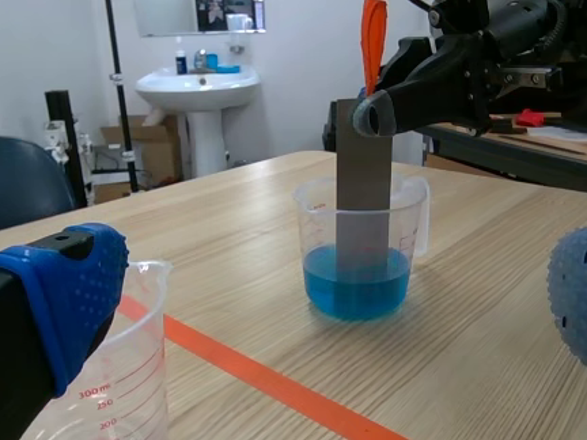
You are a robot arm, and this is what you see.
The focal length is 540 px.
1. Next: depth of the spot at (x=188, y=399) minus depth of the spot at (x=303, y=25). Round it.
-79 in
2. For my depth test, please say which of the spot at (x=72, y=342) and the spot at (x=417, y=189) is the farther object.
The spot at (x=417, y=189)
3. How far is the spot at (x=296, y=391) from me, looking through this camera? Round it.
12 in
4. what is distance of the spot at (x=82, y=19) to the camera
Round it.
97 in
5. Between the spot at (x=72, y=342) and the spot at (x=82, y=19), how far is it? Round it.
106 in
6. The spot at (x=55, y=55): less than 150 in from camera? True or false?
True
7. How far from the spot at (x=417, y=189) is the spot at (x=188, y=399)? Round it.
9 in
